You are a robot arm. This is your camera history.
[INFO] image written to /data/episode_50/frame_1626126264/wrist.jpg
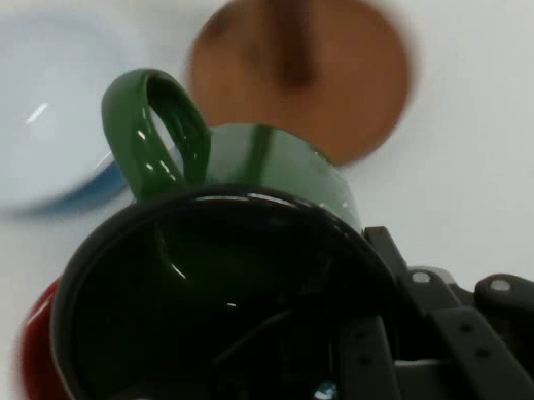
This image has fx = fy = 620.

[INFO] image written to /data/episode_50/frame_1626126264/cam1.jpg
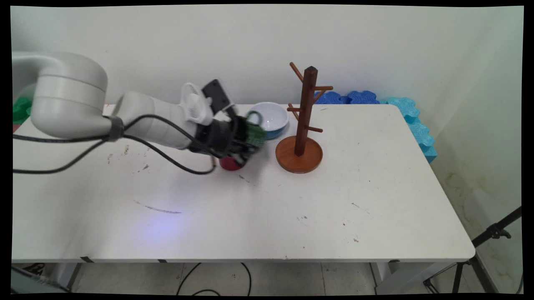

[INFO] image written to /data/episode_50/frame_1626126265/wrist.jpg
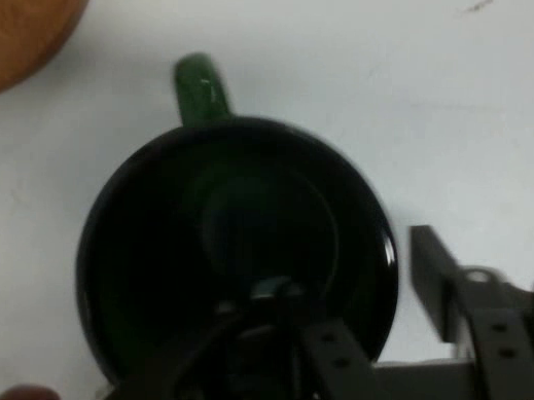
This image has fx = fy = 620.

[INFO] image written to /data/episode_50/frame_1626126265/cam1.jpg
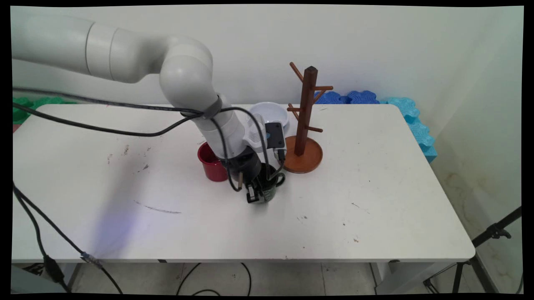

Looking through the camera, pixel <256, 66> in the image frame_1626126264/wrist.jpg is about 0.408 m away.
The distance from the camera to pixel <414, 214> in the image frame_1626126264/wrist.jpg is 0.358 m.
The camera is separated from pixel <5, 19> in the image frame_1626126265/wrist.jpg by 0.233 m.
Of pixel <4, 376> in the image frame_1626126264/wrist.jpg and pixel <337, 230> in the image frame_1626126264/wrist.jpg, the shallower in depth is pixel <337, 230> in the image frame_1626126264/wrist.jpg.
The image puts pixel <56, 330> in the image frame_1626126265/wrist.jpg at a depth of 0.252 m.
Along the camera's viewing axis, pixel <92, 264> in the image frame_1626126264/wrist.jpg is 0.144 m out.
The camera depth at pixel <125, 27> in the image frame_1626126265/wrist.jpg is 0.243 m.
